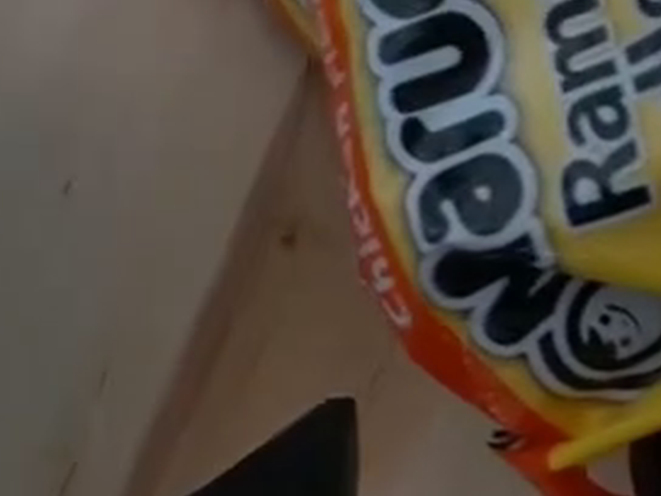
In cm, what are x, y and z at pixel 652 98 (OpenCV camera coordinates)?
(2.8, -1.3, 6.6)

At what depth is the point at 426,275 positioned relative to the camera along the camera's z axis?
73mm

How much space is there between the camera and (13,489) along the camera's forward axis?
0.446ft

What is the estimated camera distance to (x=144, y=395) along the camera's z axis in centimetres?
13.6

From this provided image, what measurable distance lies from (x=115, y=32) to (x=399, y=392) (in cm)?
7.6

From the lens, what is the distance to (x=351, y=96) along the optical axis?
0.077 metres

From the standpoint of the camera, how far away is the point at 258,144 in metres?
0.136

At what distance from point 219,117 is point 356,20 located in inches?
2.51

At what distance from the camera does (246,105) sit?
13.6cm

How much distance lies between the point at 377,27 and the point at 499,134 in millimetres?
15

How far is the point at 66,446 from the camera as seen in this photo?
5.35 inches

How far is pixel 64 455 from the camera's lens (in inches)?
5.35

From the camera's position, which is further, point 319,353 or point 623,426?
point 319,353

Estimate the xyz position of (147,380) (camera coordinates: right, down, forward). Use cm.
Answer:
(-3.0, 2.2, 13.6)

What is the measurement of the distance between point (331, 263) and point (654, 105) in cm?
7.6

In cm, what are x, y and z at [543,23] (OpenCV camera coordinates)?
(1.9, -2.0, 6.9)

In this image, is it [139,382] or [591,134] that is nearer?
[591,134]

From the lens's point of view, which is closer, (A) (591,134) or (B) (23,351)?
(A) (591,134)

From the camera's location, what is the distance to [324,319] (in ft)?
0.444

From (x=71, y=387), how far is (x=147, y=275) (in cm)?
2.2
